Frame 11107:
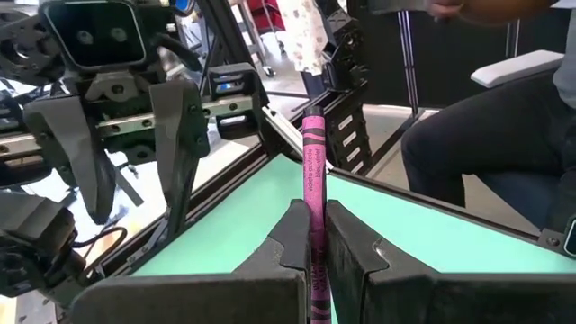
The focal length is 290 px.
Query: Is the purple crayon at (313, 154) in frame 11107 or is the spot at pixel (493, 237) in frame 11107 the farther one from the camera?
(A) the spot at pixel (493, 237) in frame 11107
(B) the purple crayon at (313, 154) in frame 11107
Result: A
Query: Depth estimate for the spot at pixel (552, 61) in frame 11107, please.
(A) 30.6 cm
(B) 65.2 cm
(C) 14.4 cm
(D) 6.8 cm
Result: B
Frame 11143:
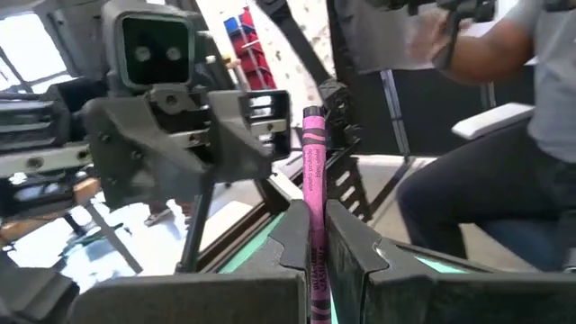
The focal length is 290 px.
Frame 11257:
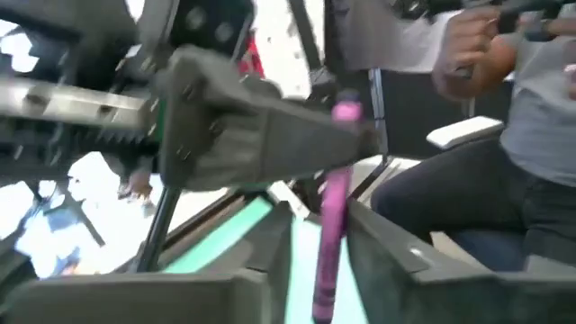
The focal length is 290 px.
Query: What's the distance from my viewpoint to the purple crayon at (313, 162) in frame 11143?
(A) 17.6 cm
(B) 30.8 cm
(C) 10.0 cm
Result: C
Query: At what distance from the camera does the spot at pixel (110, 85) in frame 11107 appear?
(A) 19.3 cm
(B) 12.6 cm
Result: A
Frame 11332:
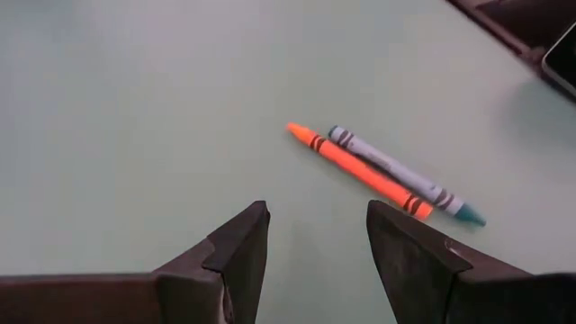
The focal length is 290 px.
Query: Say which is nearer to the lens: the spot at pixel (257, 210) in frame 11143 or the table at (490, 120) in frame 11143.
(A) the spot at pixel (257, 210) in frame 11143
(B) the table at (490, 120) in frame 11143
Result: A
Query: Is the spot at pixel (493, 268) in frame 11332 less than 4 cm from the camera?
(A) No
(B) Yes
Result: A
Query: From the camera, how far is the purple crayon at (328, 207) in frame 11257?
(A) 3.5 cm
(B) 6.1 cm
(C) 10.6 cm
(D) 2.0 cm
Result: C
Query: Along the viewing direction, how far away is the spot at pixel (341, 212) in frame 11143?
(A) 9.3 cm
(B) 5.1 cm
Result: A
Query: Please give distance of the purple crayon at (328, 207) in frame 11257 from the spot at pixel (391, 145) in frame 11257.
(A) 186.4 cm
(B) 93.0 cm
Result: A
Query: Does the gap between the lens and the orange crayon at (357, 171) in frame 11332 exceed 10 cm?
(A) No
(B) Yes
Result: B
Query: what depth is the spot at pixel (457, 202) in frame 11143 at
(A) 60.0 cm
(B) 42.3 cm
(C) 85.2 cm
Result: A
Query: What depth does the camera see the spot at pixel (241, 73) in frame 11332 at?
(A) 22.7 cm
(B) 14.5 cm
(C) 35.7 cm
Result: A
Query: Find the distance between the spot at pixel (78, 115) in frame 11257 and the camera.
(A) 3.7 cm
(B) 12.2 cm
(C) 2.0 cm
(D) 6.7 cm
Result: B
